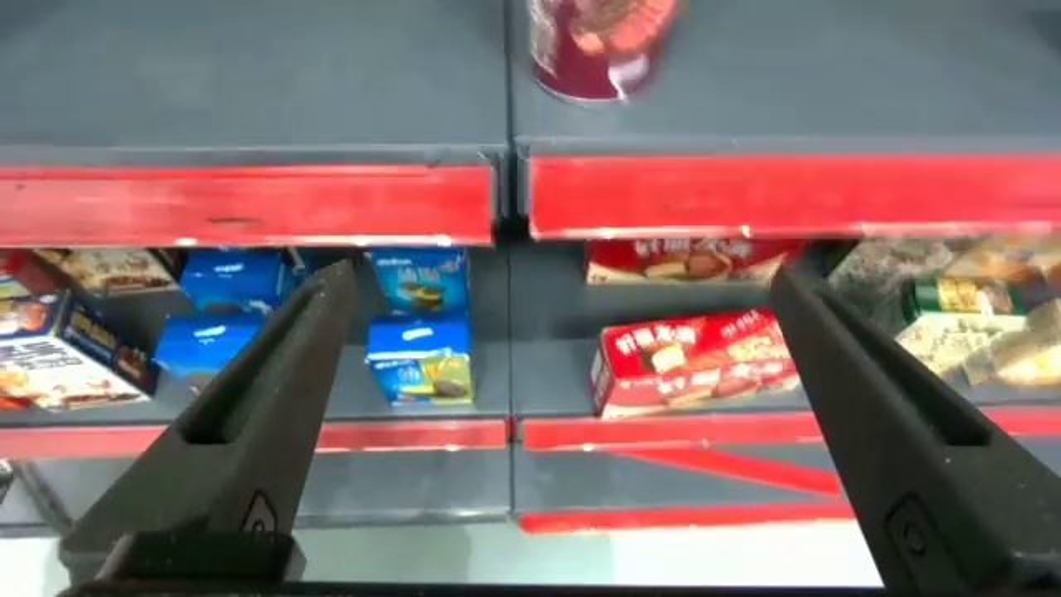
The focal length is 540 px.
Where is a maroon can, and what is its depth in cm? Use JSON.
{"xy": [594, 35], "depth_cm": 28.8}
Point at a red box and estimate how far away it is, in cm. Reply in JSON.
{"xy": [693, 362], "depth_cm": 55.2}
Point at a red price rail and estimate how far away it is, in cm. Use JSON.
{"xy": [834, 116], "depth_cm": 31.8}
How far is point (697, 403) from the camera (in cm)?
62.4
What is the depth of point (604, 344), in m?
0.57
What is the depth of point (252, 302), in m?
0.54
